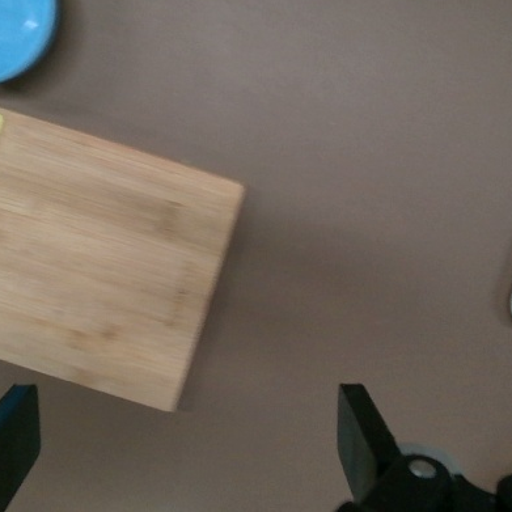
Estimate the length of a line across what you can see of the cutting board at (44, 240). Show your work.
Physical span ≈ 23.8 cm
Endpoints: (6, 361), (79, 132)
Span in pixels = √((79 - 6)² + (361 - 132)²) = 240 px
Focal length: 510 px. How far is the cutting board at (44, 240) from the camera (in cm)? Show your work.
Depth = focal length × physical span / span in pixels = 510 × 23.8 / 240 = 50.6 cm
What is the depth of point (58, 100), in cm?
47.1
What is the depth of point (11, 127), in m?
0.462
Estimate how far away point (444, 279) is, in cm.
48.2
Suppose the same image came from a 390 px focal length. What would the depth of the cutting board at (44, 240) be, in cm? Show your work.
Depth = focal length × physical span / span in pixels = 390 × 23.8 / 240 = 38.7 cm
